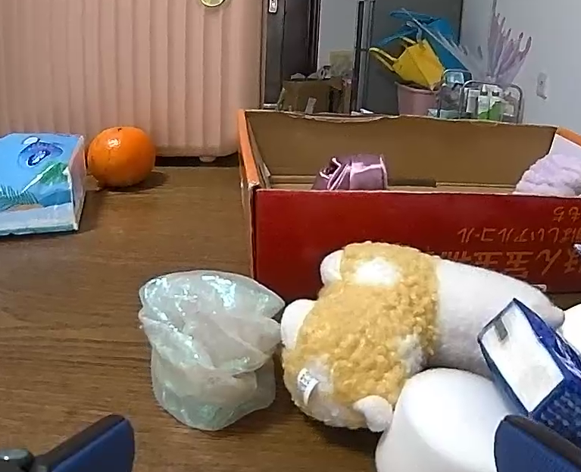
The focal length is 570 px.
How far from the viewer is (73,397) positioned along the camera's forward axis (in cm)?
24.3

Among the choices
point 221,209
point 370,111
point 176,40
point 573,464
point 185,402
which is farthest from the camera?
point 370,111

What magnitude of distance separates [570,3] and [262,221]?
177.8 cm

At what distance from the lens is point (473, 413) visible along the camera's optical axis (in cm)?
18.3

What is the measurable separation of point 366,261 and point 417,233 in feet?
0.23

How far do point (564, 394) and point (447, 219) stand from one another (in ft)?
0.50

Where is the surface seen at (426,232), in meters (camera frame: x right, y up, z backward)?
(0.077, 0.002, -0.314)

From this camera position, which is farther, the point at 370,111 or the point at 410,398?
the point at 370,111

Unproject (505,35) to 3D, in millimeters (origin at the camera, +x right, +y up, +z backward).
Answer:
(913, 878, -2216)

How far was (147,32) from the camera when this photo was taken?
1.704ft

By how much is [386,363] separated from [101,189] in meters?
0.38

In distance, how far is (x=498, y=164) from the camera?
546 mm

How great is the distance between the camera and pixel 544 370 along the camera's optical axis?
178 millimetres

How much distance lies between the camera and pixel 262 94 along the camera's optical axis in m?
0.58

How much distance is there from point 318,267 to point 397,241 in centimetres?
4.7

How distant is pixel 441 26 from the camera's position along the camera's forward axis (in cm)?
250.1

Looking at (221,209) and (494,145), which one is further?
(494,145)

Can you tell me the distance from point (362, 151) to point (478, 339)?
330mm

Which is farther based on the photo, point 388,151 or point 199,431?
point 388,151

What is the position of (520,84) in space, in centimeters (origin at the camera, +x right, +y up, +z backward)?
(89.7, 61.3, -206.0)

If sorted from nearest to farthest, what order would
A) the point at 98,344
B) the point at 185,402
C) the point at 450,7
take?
the point at 185,402 → the point at 98,344 → the point at 450,7

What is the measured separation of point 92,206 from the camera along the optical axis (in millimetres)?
469

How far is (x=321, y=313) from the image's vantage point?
0.22 meters
